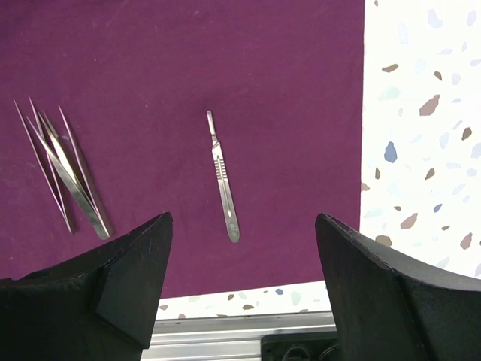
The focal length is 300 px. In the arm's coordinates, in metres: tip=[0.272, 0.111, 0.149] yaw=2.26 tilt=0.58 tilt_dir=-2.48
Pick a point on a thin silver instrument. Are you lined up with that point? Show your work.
Thin silver instrument: pixel (226, 195)
Spot straight below the gripper: (242, 161)
Error right in the picture ≈ -0.015 m
Error up in the picture ≈ -0.036 m
Picture right, in the arm's axes = (cos(yaw), sin(yaw)) = (cos(2.26), sin(2.26)) = (-0.636, 0.772)
Picture up, in the arm's axes = (-sin(yaw), cos(yaw)) = (-0.772, -0.636)
Move = error right × picture right + error up × picture up = -0.015 × (-0.636, 0.772) + (-0.036) × (-0.772, -0.636) = (0.037, 0.011) m
Goal = tip + move = (0.272, 0.111) + (0.037, 0.011) = (0.309, 0.122) m
Length of the move = √(0.037² + 0.011²) = 0.039 m
Lined up (within 0.02 m)? 0.039 ≥ 0.02, so no
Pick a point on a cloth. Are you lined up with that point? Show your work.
Cloth: pixel (134, 71)
Spot straight below the gripper: (242, 161)
Error right in the picture ≈ -0.091 m
Error up in the picture ≈ 0.080 m
Picture right, in the arm's axes = (cos(yaw), sin(yaw)) = (cos(2.26), sin(2.26)) = (-0.636, 0.772)
Picture up, in the arm's axes = (-sin(yaw), cos(yaw)) = (-0.772, -0.636)
Move = error right × picture right + error up × picture up = -0.091 × (-0.636, 0.772) + 0.080 × (-0.772, -0.636) = (-0.004, -0.121) m
Goal = tip + move = (0.272, 0.111) + (-0.004, -0.121) = (0.268, -0.010) m
Length of the move = √((-0.004)² + (-0.121)²) = 0.121 m
Lined up (within 0.02 m)? 0.121 ≥ 0.02, so no
